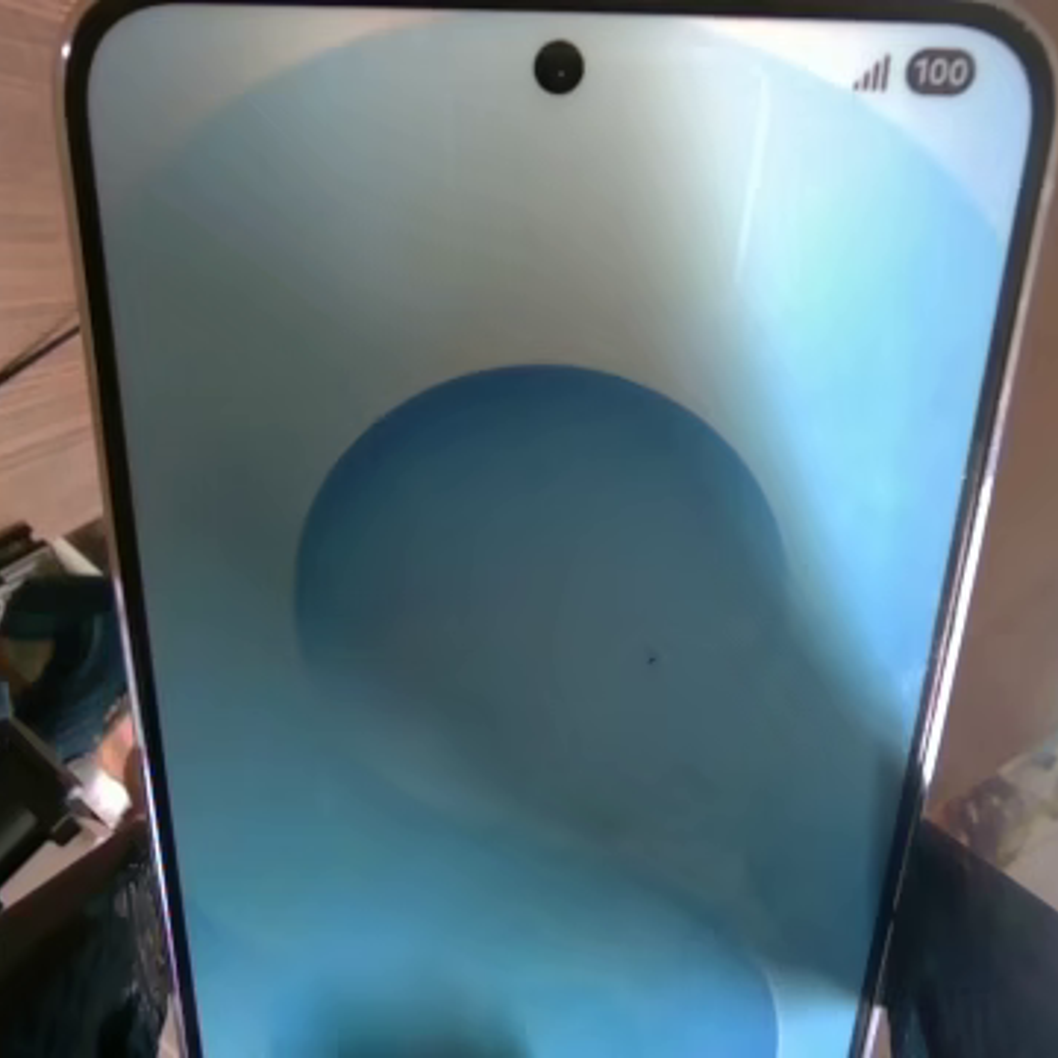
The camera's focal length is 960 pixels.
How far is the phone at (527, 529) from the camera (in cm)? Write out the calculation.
True span ≈ 7.1 cm
Opposite edges: (113, 529), (977, 529)
Span in the image = 977 − 113 = 864 px
Depth = focal length × true span ÷ span in the image = 960 × 7.1 ÷ 864 = 7.9 cm
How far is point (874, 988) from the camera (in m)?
0.091
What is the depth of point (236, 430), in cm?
7.6
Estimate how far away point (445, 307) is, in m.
0.073
